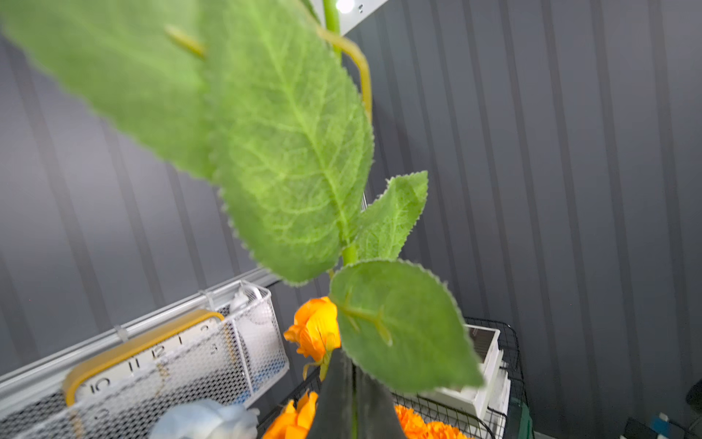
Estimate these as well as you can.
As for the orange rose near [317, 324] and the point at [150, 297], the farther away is the point at [150, 297].
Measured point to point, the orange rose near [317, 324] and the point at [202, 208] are 26.2 cm apart.
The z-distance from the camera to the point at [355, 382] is 7.8 cm.
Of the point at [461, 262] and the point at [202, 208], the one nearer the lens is the point at [202, 208].
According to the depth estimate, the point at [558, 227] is 43.9 cm from the camera.
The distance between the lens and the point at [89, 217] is 29.3 cm.
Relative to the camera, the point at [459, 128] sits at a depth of 50.2 cm.
